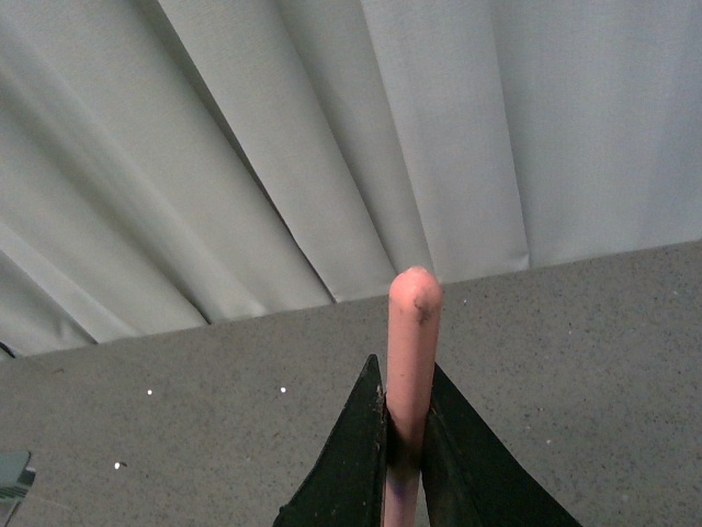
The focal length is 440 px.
In this image, the depth of pixel 675,120 is roughly 33 cm.
Weighing pixel 347,302 against pixel 113,88 for camera distance, the nearer is pixel 113,88.
Looking through the camera, pixel 405,51 is about 29 cm away.
Measured in 3D, the distance from pixel 675,120 to pixel 347,302 is 35 cm.
Relative to the camera, pixel 371,336 sits at a depth of 47 cm.
